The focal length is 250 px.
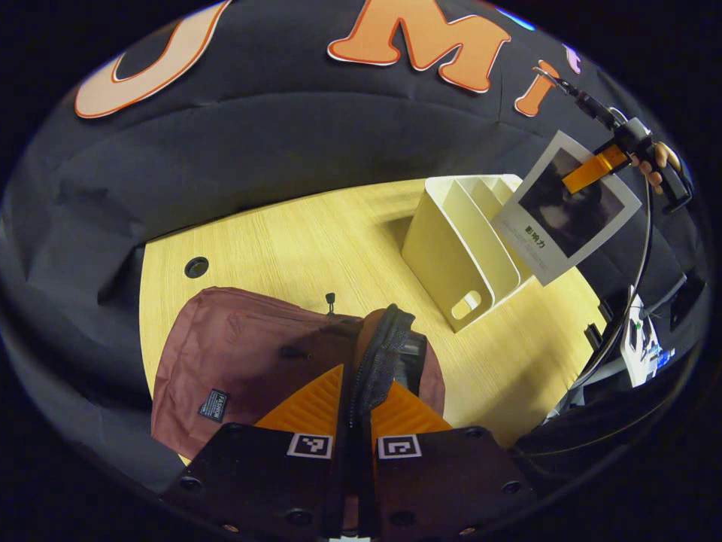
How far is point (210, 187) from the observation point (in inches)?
14.96

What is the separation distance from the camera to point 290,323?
1.004 ft

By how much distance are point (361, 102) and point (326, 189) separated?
0.27 metres

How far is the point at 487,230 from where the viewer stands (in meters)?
0.38

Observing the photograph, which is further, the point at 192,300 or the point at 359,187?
the point at 359,187

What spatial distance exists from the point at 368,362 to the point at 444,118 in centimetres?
58.5

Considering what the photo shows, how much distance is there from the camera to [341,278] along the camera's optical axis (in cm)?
45.7

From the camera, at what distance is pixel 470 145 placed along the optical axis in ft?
1.86

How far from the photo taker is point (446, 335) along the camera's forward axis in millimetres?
414

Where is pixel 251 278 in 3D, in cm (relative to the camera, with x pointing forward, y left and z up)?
(42.8, 20.9, -1.5)

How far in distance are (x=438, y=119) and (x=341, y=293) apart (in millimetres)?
491

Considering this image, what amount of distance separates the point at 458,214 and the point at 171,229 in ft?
2.05

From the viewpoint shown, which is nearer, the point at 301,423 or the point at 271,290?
the point at 301,423

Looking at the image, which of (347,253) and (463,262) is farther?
(347,253)

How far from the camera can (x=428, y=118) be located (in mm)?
419

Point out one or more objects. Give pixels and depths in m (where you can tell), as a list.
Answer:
- maroon schoolbag (229, 354): 0.256 m
- cable (641, 267)
- bookshelf (456, 248): 0.351 m
- table (320, 241): 0.505 m

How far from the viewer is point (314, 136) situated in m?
0.38

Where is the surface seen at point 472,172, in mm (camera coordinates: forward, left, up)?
(733, -404, 400)
